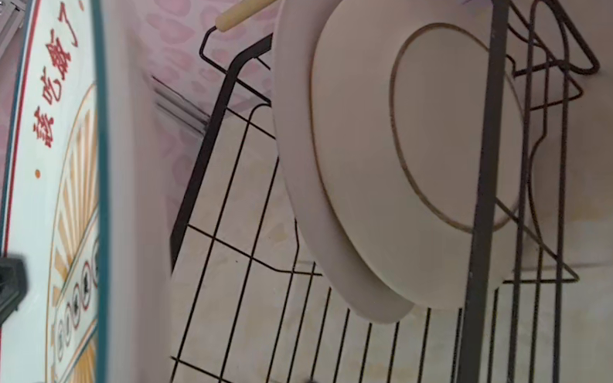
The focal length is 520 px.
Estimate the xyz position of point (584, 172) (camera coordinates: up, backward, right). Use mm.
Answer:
(17, -448, 193)

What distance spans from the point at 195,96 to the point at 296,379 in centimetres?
54.4

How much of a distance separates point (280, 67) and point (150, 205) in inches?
10.26

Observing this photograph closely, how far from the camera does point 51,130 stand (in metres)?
0.183

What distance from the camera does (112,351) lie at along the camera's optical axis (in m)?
0.074

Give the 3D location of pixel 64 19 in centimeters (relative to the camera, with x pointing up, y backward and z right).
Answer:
(5.6, -16.5, -8.5)

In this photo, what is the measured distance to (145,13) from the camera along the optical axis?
75.9cm

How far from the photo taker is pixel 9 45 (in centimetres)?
75.0

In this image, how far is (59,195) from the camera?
6.94 inches

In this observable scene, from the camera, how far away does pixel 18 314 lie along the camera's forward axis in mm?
203

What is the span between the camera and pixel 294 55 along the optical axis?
0.338m

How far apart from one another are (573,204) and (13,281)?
0.391 m

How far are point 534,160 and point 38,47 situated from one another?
1.327ft

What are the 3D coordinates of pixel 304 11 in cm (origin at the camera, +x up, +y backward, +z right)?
(11.3, -34.9, -0.3)

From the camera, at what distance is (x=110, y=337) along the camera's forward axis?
0.074 metres

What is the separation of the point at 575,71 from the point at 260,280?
0.373 m

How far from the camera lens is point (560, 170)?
17.98 inches
